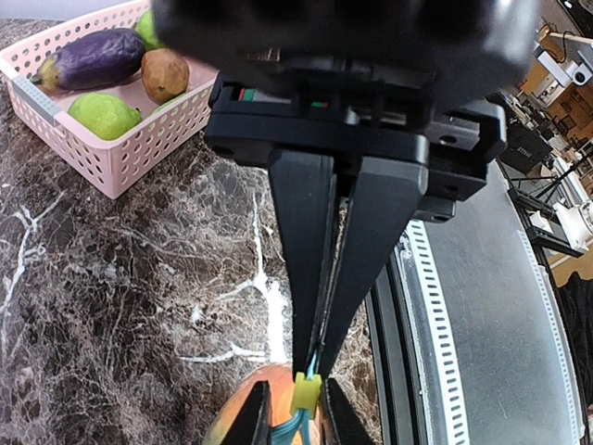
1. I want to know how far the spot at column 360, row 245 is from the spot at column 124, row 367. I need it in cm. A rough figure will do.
Roughly 21 cm.
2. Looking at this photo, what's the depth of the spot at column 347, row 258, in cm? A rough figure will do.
Roughly 9 cm.
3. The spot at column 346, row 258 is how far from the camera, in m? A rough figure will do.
Roughly 0.09 m.
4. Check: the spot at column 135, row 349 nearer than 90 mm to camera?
No.
